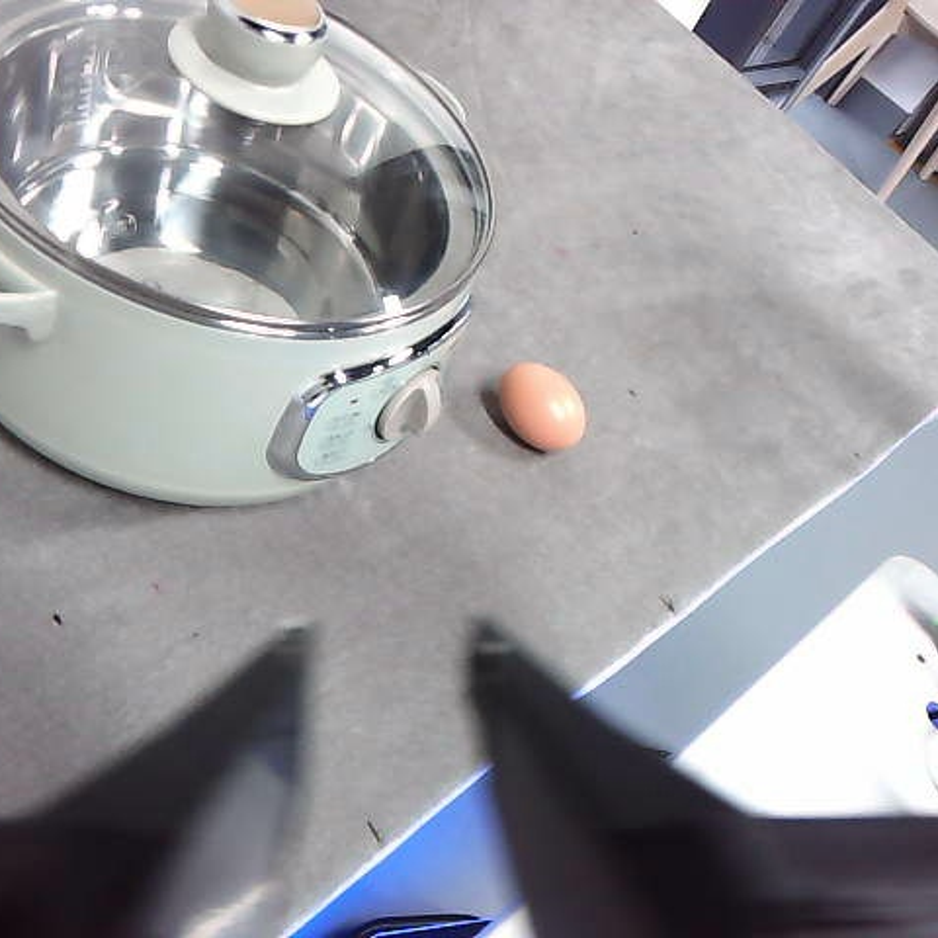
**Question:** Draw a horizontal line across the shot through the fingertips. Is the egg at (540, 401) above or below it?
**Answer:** above

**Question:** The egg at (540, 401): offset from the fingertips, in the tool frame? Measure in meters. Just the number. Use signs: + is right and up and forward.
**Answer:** [0.09, -0.07, 0.38]

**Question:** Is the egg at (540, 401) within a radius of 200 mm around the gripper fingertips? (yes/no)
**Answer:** no

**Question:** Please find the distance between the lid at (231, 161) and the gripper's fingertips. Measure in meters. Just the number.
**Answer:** 0.41

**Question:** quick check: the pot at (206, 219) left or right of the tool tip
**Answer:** left

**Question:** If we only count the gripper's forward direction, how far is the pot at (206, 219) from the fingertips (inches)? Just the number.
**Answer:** 16

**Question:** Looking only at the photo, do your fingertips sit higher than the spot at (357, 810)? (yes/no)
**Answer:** yes

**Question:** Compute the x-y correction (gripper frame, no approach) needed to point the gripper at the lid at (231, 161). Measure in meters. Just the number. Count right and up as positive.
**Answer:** [-0.09, 0.06]

